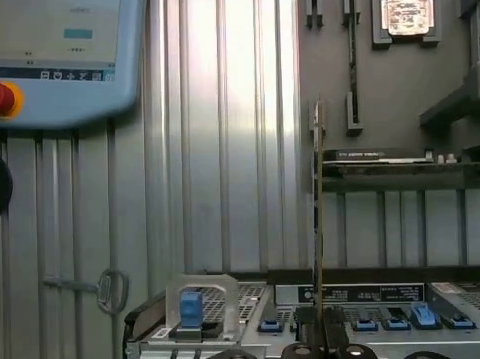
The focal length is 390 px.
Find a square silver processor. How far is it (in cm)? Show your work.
Pixel: (409, 7)
Edge pixels: (382, 12), (432, 12)
Size in pixels = 432 − 382 = 50 px
True size ≈ 4.8 cm
Distance from the camera = focal length × true size / size in pixels = 390 × 4.8 / 50 = 37.4 cm
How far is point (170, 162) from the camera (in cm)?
40.8
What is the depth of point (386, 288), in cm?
37.7
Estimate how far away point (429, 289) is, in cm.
36.2
